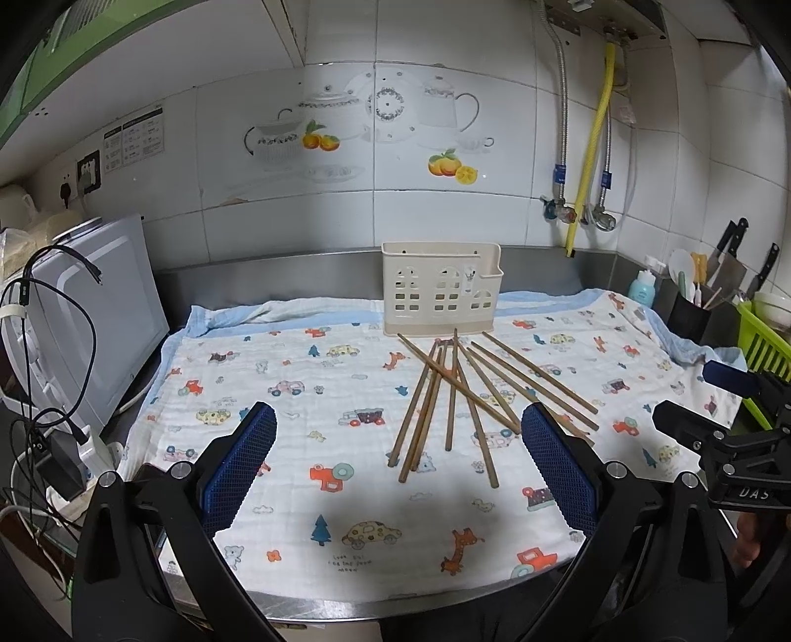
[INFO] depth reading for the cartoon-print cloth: 22.5 cm
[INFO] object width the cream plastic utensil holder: 18.9 cm
